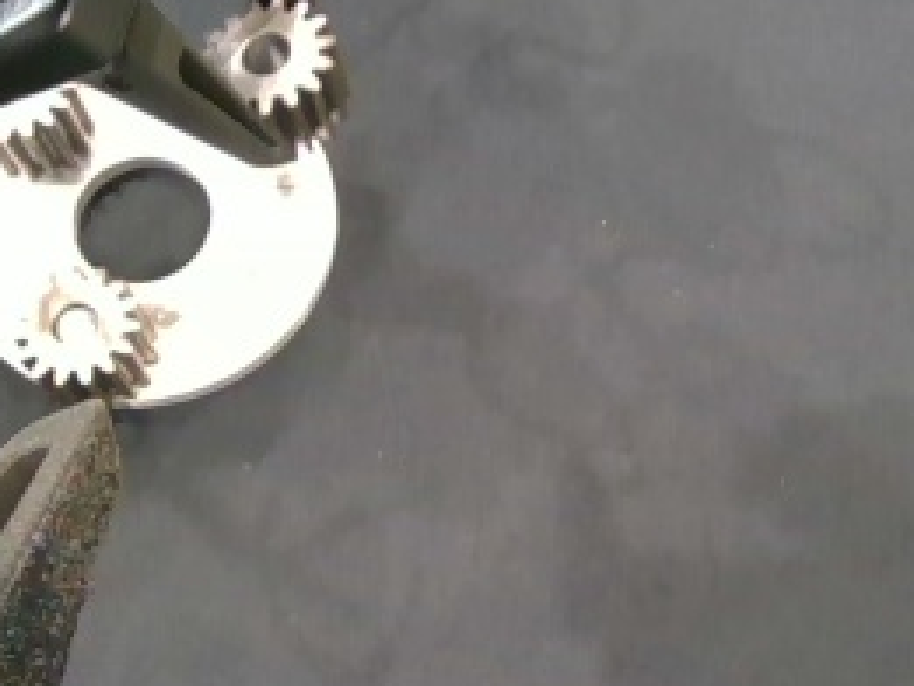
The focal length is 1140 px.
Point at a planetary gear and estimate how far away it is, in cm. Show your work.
Pixel: (89, 327)
Endpoints: (19, 332), (152, 332)
Span in the image = 152 - 19 = 133 px
Physical span ≈ 4.7 cm
Distance = focal length × physical span / span in the image = 1140 × 4.7 / 133 = 40.3 cm
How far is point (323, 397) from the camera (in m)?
0.394
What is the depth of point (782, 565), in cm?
37.7
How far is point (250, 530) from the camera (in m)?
0.381
